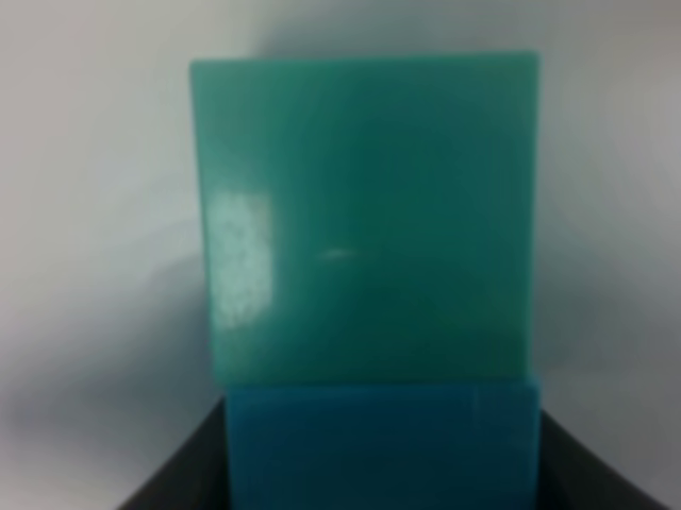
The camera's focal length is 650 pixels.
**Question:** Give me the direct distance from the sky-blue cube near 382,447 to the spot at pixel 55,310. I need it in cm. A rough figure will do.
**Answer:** 7 cm

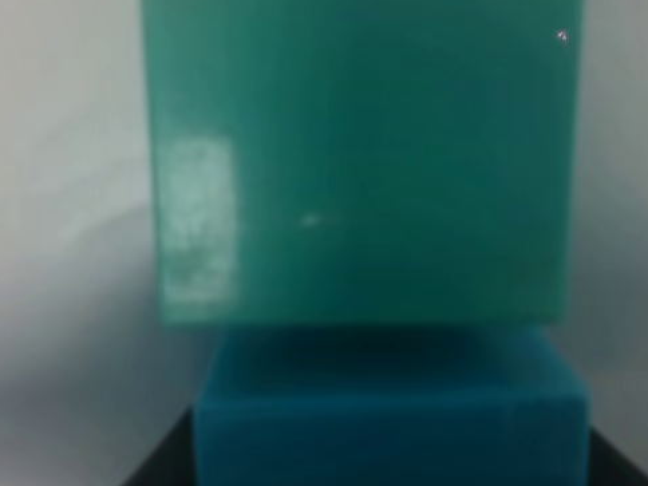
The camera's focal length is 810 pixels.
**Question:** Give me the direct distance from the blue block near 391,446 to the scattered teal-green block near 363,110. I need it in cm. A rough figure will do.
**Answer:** 4 cm

